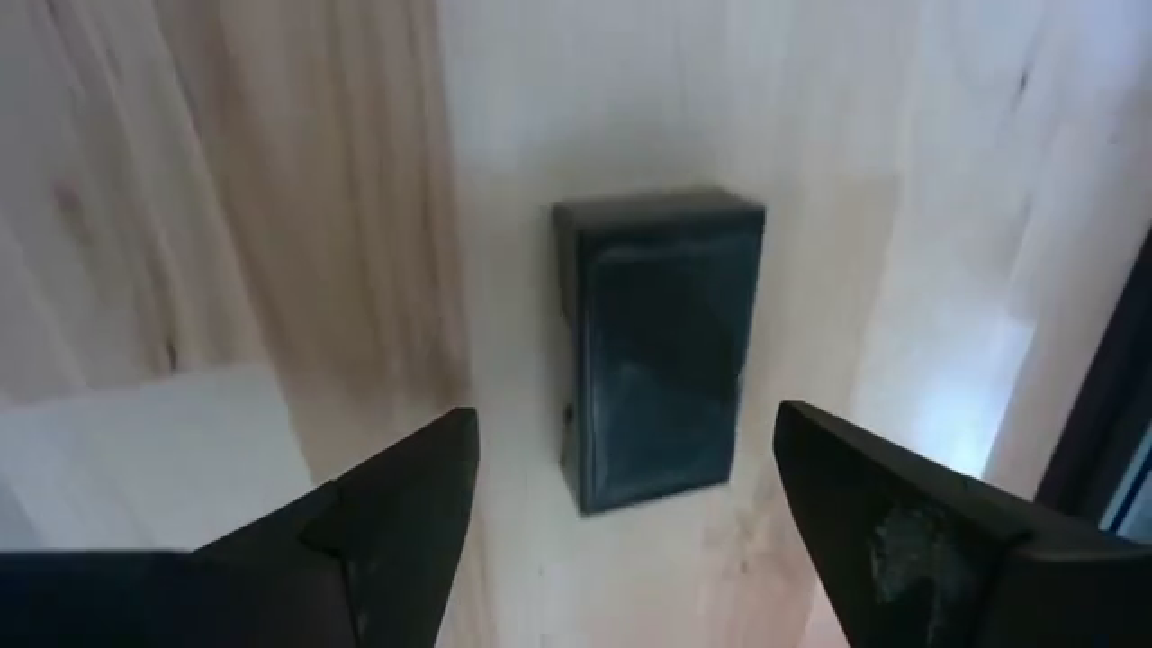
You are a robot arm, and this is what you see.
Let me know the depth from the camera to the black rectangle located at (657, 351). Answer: 10.7 centimeters
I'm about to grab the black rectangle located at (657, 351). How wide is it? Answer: 3.4 centimeters
